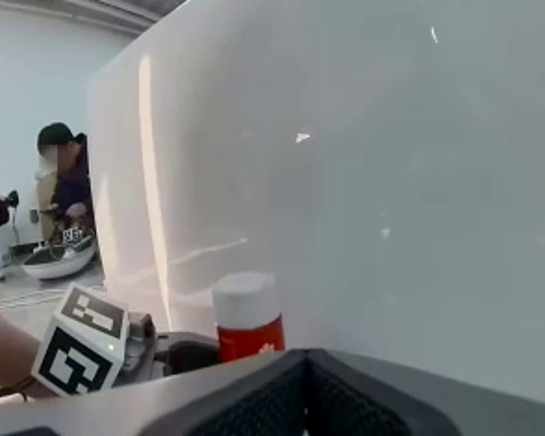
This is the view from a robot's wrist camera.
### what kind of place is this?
Indoor workspace or lab

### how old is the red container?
Can't tell its age from a photo.

### What's the length of the vector from the spot at pixel (93, 56) to the point at (503, 101)? [m] No need to be exact. Digits only.
3.91

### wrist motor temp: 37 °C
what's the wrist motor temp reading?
The wrist motor reads 37 °C.

### So how far away from us is the point at (503, 101) in this picture? [m] No need to be exact. Digits only.
0.20

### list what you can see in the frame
A big glossy white panel, a red container with a white top, a cube with black and white markers, dark gripper parts, and a person in a dark cap in the background by a white basin-like object.

